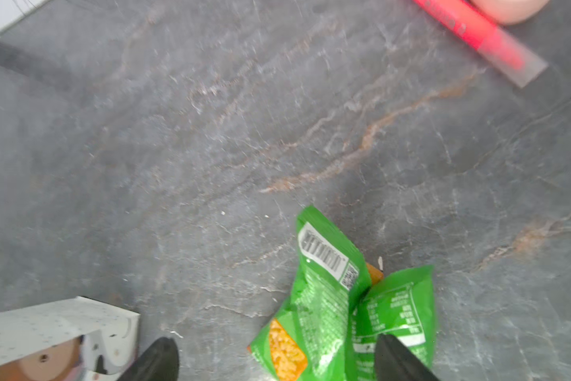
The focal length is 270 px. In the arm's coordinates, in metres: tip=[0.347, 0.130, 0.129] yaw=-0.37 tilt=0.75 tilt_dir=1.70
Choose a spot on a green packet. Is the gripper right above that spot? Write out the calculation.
Green packet: pixel (314, 346)
Going straight down, the gripper lands at: (317, 315)
Offset right in the image ≈ -0.003 m
Offset up in the image ≈ -0.016 m
Image right, in the arm's axes = (cos(yaw), sin(yaw)) = (cos(-0.37), sin(-0.37)) = (0.932, -0.362)
Image up, in the arm's axes = (-sin(yaw), cos(yaw)) = (0.362, 0.932)
Move = offset right × image right + offset up × image up = -0.003 × (0.932, -0.362) + (-0.016) × (0.362, 0.932) = (-0.009, -0.014) m
New position = tip + move = (0.347, 0.130) + (-0.009, -0.014) = (0.338, 0.116) m
Length of the move = √((-0.009)² + (-0.014)²) = 0.017 m
Lined up (within 0.02 m)? 0.017 < 0.02, so yes
